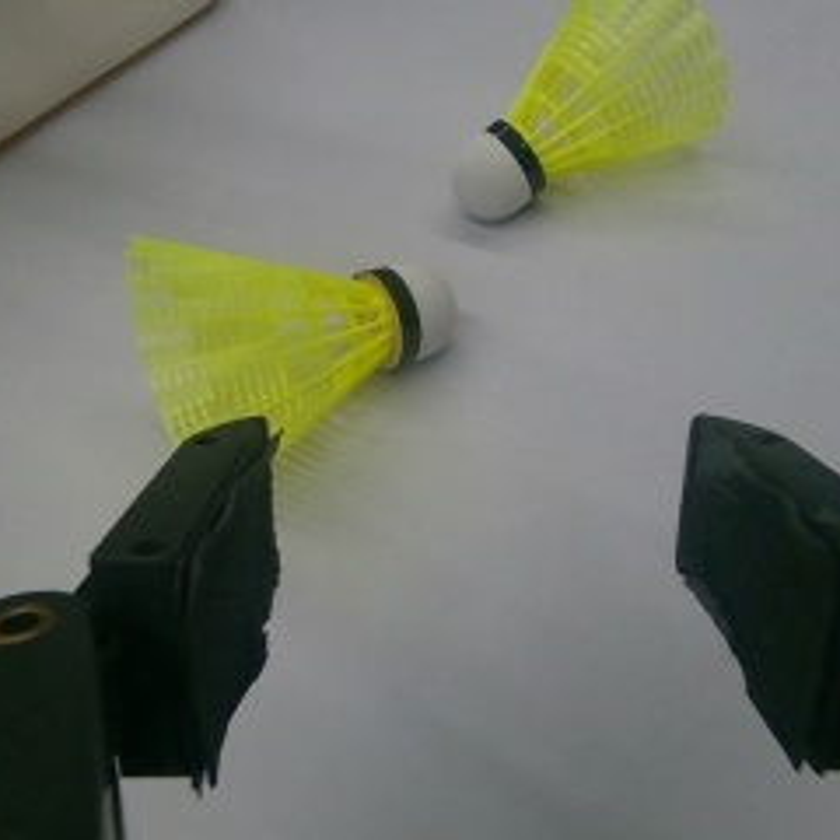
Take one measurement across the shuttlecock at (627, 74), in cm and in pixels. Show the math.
Actual size ≈ 7.0 cm
Edges: (487, 130), (715, 40)
Size in the image = √((715 - 487)² + (130 - 40)²) = 245 px
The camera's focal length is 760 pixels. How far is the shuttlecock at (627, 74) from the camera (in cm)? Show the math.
Depth = focal length · actual size / size in the image = 760 · 7.0 / 245 = 21.7 cm
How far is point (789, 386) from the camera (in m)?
0.190
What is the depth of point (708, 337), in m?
0.203
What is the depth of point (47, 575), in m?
0.184
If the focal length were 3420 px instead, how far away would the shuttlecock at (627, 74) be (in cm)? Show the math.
Depth = focal length · actual size / size in the image = 3420 · 7.0 / 245 = 97.7 cm
